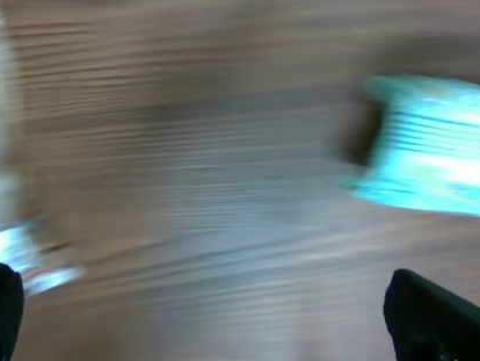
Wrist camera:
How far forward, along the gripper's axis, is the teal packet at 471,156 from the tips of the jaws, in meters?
about 0.100 m
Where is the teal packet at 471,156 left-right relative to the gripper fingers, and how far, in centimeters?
right 13.9 cm
